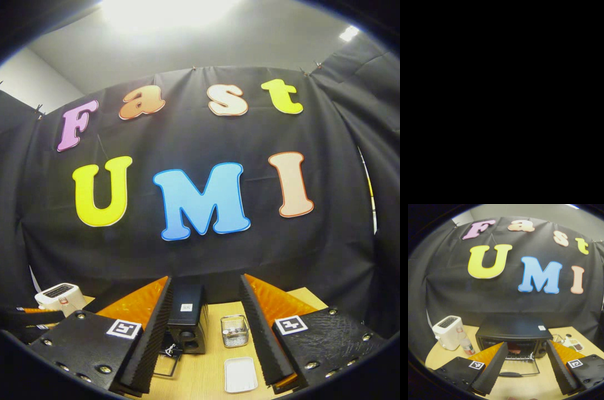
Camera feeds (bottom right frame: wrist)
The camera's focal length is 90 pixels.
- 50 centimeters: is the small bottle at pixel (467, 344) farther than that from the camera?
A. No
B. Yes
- A. No
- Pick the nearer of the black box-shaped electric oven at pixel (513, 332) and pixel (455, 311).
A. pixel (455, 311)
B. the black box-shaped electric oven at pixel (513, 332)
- B. the black box-shaped electric oven at pixel (513, 332)
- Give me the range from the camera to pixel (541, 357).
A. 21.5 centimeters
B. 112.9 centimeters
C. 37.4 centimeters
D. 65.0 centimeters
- C. 37.4 centimeters
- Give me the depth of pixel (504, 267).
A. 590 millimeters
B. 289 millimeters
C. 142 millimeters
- A. 590 millimeters
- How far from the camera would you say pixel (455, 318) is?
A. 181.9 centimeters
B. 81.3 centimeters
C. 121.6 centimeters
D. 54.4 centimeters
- D. 54.4 centimeters
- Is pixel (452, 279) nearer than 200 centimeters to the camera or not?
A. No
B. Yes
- B. Yes
